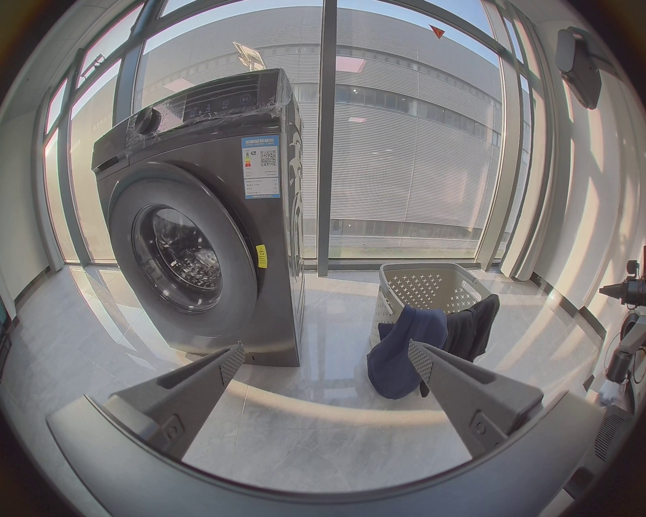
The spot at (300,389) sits 51.9 centimeters from the camera.
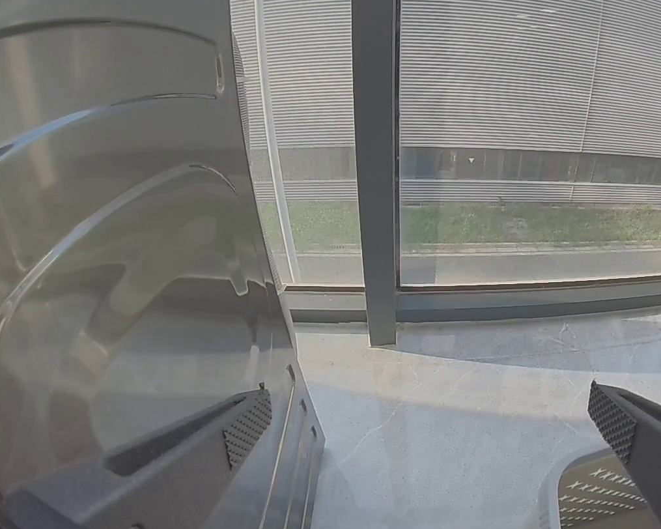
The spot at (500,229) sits 77.1 centimeters from the camera.
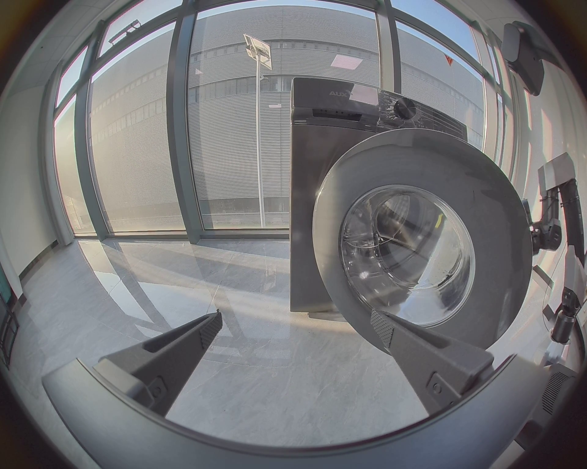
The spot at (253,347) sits 53.0 centimeters from the camera.
